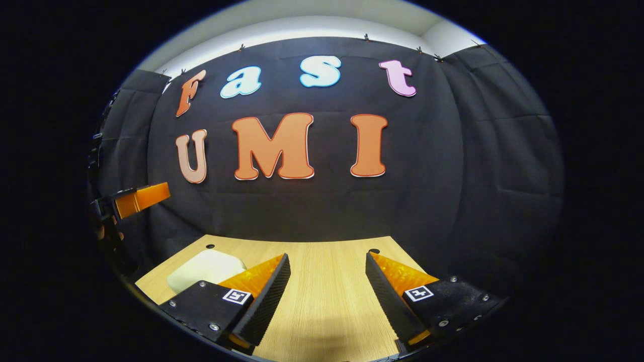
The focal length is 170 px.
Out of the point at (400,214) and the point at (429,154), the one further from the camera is the point at (400,214).
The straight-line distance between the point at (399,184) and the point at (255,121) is 0.713 metres.
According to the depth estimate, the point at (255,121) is 0.587 metres from the camera.
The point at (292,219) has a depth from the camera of 0.739 metres.
